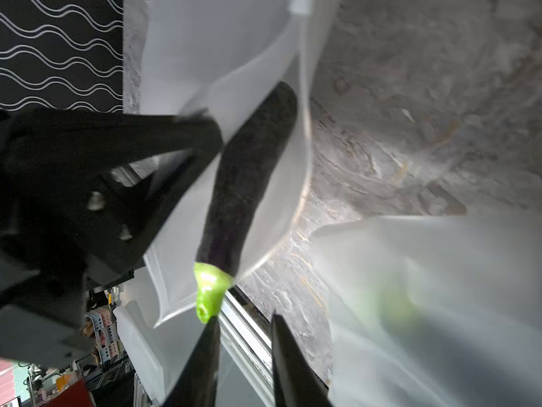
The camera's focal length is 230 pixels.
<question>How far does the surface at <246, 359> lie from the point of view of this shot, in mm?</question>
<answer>305</answer>
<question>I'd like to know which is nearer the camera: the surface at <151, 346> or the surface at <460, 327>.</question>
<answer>surface at <460, 327></answer>
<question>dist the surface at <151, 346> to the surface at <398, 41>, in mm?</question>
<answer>683</answer>
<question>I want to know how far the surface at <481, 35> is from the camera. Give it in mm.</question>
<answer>138</answer>
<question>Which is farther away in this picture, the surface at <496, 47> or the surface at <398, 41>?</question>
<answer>surface at <398, 41></answer>
